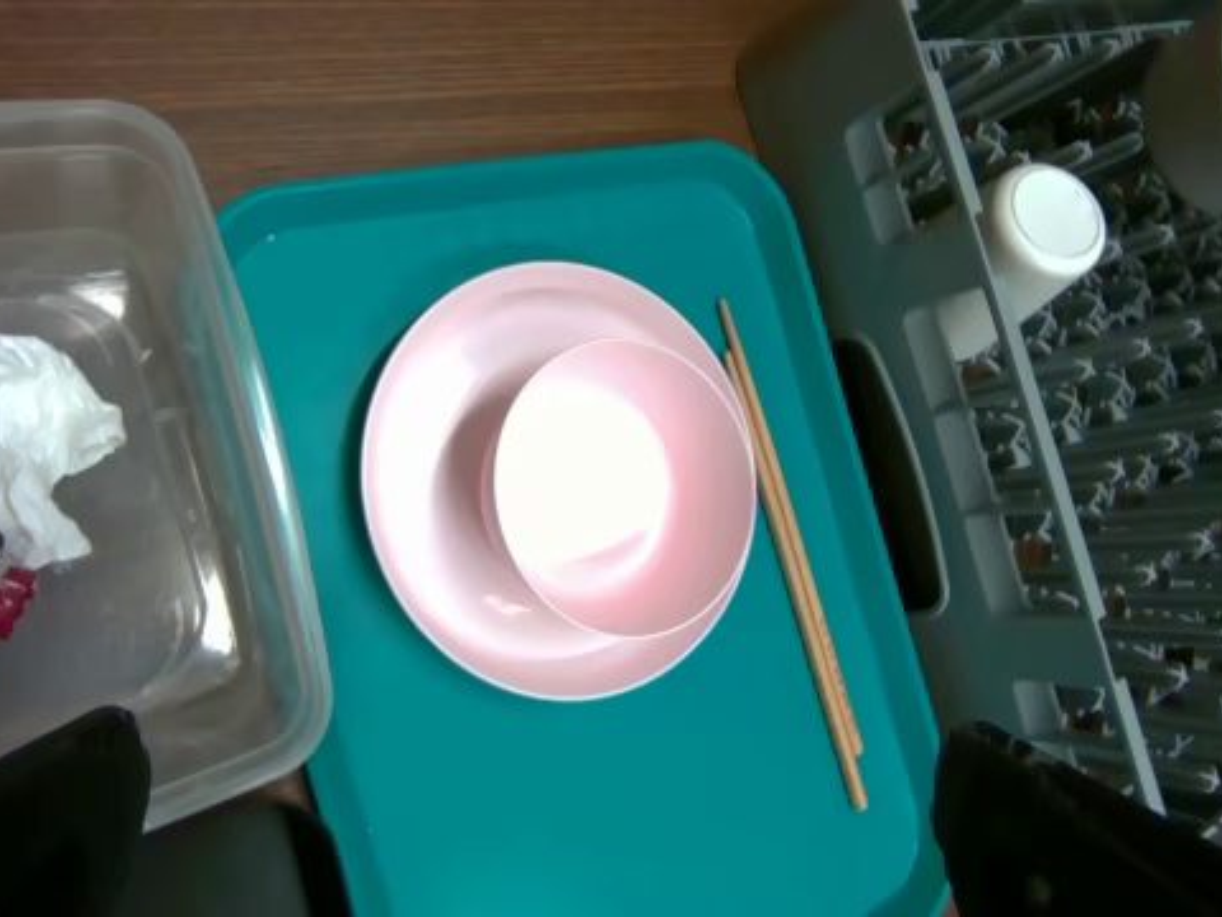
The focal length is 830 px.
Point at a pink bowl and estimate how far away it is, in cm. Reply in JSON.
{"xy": [625, 475], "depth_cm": 37.8}
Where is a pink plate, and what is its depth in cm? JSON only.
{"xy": [538, 306], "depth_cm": 36.3}
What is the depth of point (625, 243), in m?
0.402
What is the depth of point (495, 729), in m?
0.345
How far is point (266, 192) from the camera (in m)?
0.323
